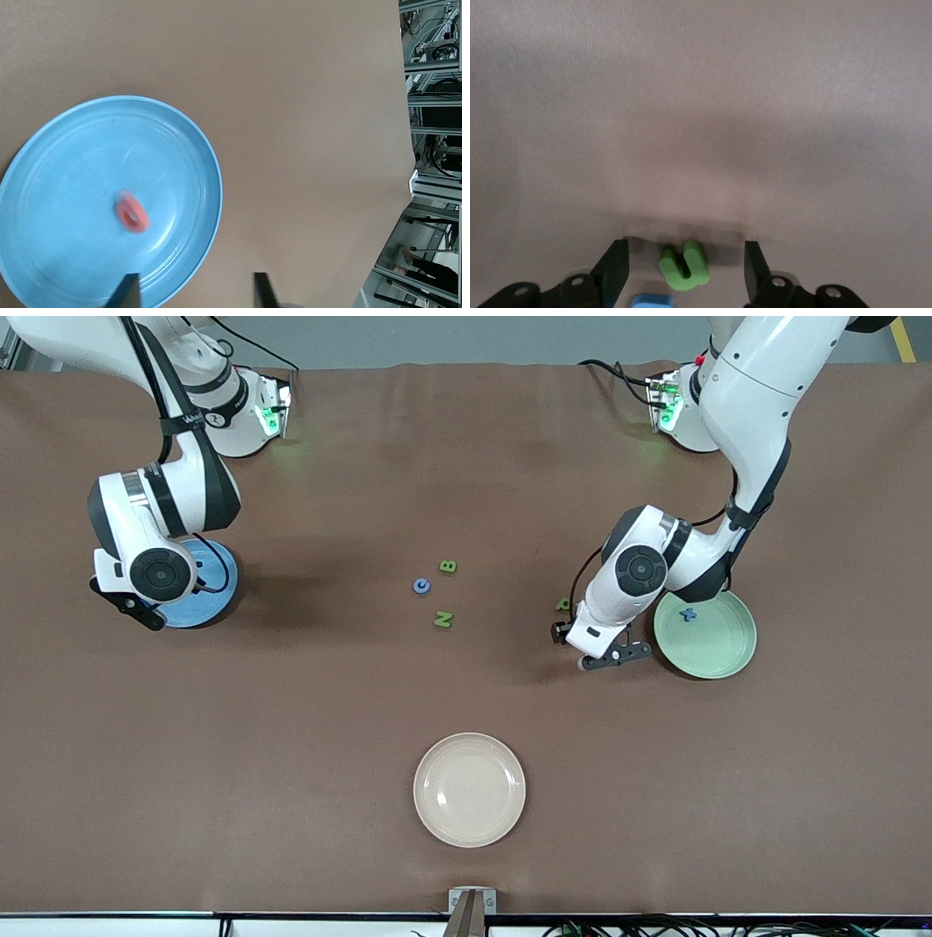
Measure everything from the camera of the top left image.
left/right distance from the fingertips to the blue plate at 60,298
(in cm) left 11 cm
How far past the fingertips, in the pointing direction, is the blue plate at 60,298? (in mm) roughly 69 mm
